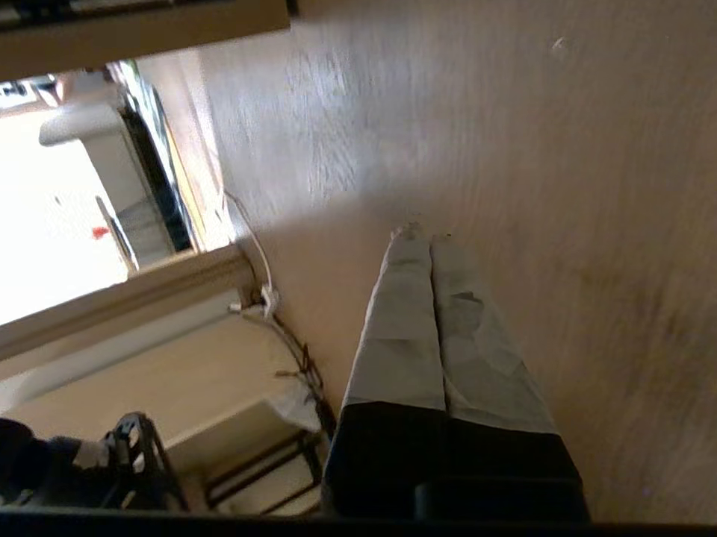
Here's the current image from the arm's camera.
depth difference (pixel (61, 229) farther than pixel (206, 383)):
1.59 metres
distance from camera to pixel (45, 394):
1.33 metres
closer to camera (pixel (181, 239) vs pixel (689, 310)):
pixel (689, 310)
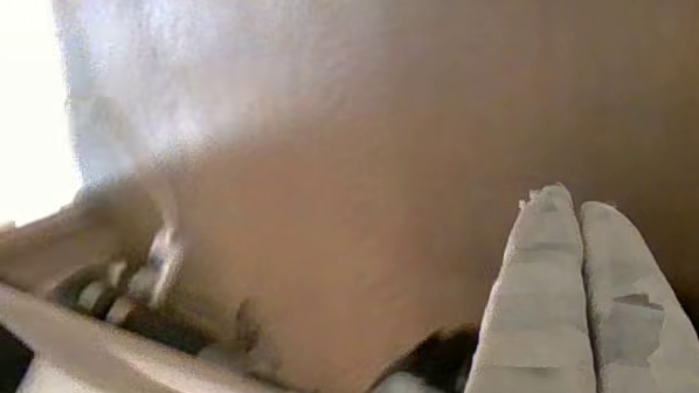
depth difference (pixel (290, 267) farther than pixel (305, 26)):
0.27 metres
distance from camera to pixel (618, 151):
0.66 metres
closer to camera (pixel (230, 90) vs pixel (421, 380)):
pixel (421, 380)
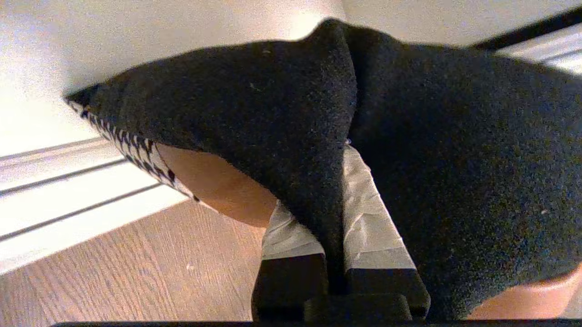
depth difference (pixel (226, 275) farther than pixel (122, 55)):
0.18 metres
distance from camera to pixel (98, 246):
0.40 metres
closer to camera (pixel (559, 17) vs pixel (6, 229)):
pixel (6, 229)
